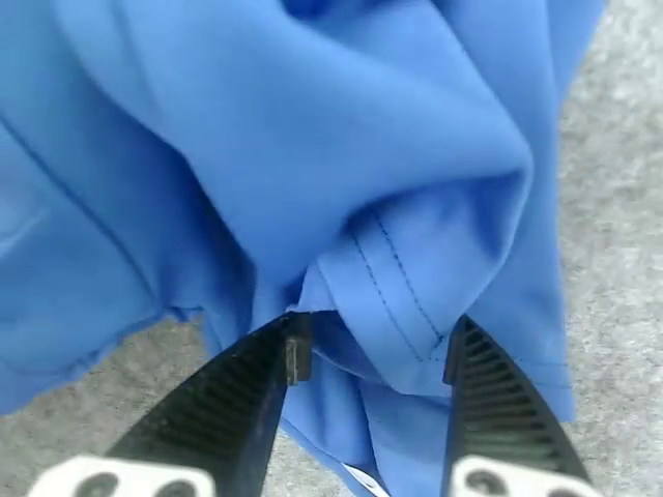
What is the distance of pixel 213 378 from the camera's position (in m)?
0.100

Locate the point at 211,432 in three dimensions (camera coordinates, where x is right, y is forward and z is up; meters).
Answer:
(-0.024, 0.087, -0.034)

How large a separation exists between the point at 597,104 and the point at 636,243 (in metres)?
0.045

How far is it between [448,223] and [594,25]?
59 millimetres

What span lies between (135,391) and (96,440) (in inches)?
1.16

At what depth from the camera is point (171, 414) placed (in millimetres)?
88

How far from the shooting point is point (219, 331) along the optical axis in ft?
0.466

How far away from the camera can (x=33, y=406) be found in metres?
0.162

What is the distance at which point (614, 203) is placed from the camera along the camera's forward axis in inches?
5.23

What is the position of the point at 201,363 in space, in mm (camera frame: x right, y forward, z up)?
(-47, 156, -38)

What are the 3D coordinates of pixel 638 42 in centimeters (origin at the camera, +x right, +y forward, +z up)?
(7.4, 11.5, 5.1)

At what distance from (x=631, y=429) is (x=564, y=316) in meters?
0.062

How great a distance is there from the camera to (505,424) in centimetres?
8.7

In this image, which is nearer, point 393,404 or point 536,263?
point 536,263

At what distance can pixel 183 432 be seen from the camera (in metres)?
0.085

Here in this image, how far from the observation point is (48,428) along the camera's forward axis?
16.7cm

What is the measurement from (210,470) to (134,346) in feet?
0.287

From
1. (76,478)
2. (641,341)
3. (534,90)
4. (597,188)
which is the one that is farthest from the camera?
(641,341)

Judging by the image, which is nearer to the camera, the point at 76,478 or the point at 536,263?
the point at 76,478

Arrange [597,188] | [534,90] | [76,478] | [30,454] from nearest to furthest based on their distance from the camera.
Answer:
[76,478], [534,90], [597,188], [30,454]

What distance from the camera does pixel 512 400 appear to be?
0.094m

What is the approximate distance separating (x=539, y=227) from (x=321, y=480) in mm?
126

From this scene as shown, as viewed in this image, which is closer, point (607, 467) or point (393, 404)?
point (393, 404)
